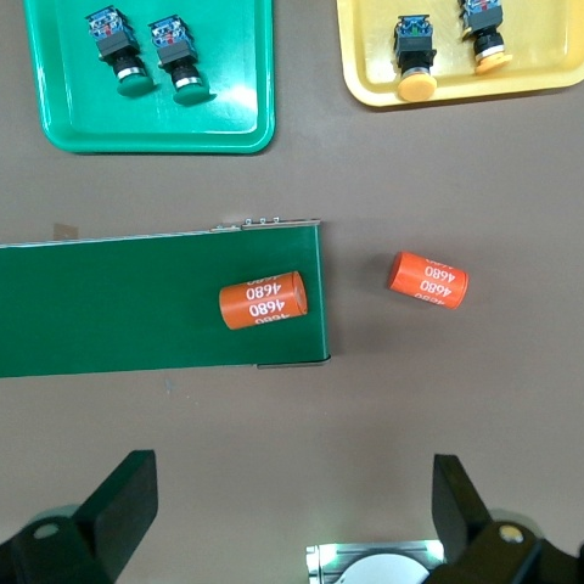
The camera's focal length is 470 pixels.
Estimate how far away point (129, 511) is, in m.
0.13
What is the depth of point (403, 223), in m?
0.55
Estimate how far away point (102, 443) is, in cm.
63.5
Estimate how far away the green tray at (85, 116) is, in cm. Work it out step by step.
Physical size: about 25.3 cm
Opposite edges: (34, 76), (271, 76)
Apparent size = 271 - 34 = 237 px
Depth = focal length * physical size / apparent size = 470 * 25.3 / 237 = 50.2 cm
